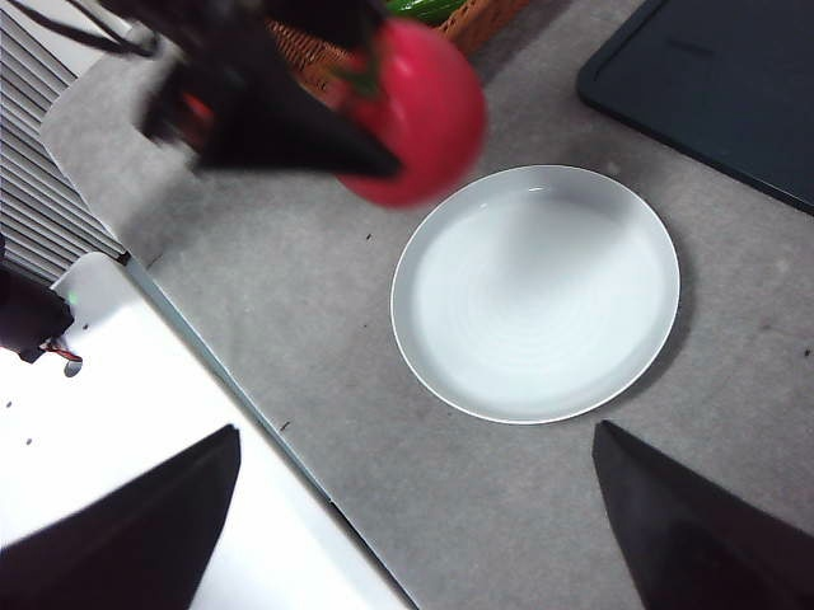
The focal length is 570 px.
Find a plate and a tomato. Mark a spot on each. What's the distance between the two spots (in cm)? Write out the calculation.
Plate: at (536, 292), depth ≈ 38.5 cm
Tomato: at (425, 111), depth ≈ 22.9 cm
Gap in the image plane ≈ 10.4 cm
Depth gap = 38.5 - 22.9 = 15.6 cm
Total distance = √(gap in the image plane² + depth gap²) = √(10.4² + 15.6²) = 18.7 cm
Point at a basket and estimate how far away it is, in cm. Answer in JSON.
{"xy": [473, 24], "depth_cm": 45.7}
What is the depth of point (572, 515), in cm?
32.5
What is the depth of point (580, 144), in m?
0.426
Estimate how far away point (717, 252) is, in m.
0.359
